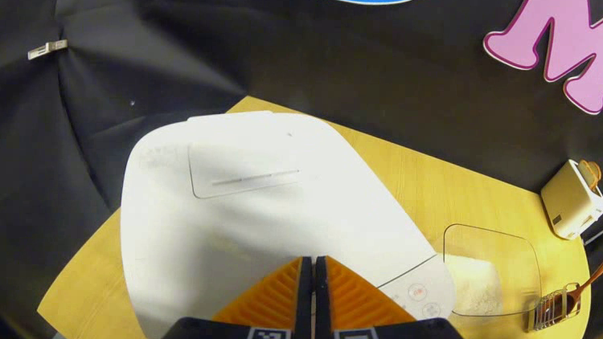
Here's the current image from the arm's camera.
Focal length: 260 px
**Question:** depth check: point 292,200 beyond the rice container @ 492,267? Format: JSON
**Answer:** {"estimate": false}

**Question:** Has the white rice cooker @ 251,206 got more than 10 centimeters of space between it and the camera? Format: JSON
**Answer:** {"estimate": true}

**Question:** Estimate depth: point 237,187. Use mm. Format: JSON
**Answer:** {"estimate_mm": 211}

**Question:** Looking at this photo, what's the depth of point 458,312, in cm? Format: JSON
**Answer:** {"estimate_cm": 28.9}

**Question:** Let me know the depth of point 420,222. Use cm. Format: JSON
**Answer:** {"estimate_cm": 45.9}

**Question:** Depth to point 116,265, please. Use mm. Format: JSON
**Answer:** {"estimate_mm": 282}

